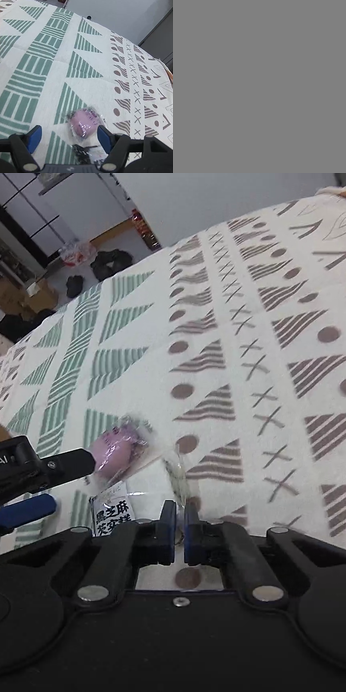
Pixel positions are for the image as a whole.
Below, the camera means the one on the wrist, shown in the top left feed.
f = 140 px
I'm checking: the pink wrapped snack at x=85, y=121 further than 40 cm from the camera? No
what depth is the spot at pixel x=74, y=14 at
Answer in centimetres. 37.2 cm
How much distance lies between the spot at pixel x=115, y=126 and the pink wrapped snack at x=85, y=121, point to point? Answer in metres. 0.066 m
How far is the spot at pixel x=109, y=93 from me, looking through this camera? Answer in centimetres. 25.1 cm
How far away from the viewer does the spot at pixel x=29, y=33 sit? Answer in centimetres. 25.1 cm
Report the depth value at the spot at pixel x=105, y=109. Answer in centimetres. 22.6 cm
